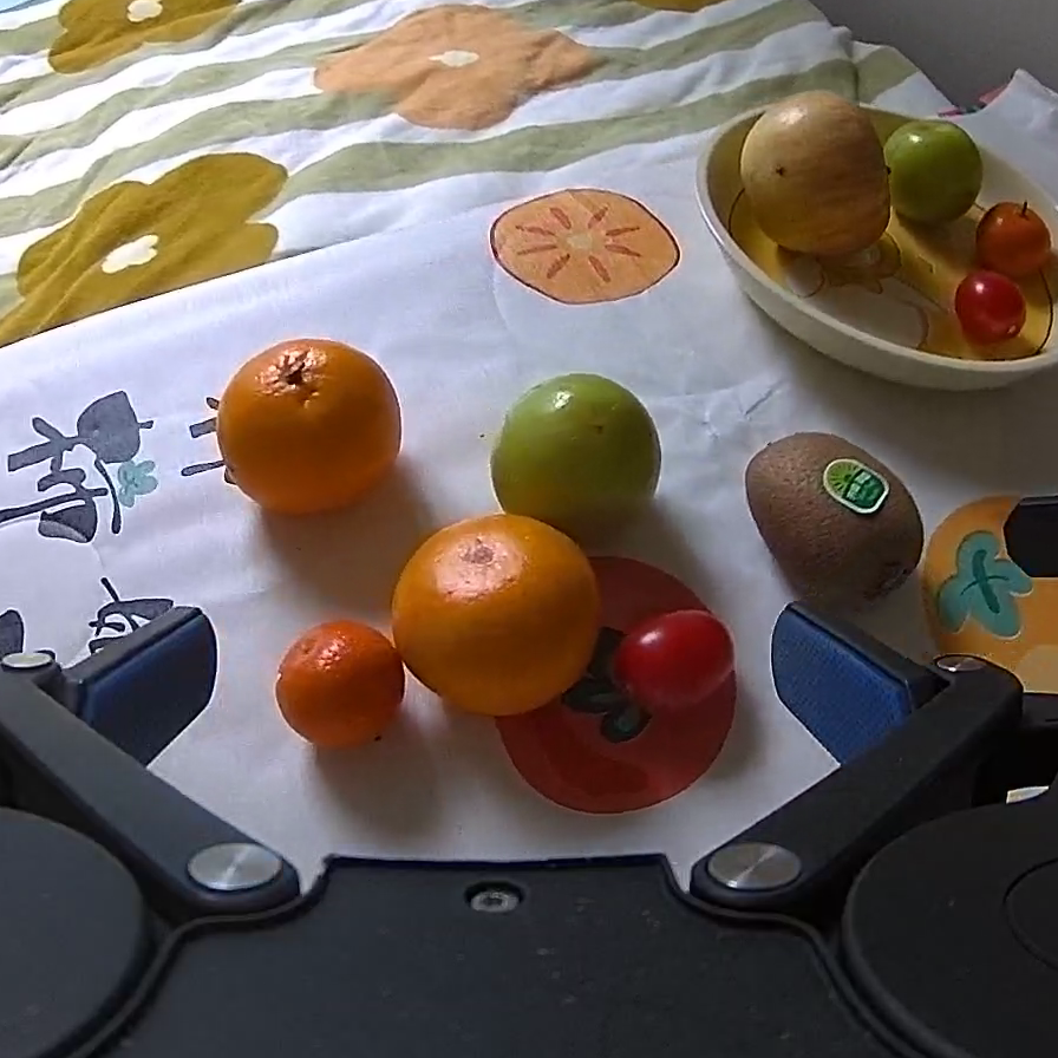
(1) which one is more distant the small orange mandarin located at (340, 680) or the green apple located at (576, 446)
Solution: the green apple
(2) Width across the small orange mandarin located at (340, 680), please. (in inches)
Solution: ~1.4 inches
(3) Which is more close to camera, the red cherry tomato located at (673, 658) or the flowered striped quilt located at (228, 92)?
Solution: the red cherry tomato
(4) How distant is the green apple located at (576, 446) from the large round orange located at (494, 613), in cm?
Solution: ~6.0 centimetres
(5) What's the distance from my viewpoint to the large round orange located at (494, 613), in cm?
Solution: ~22.5 centimetres
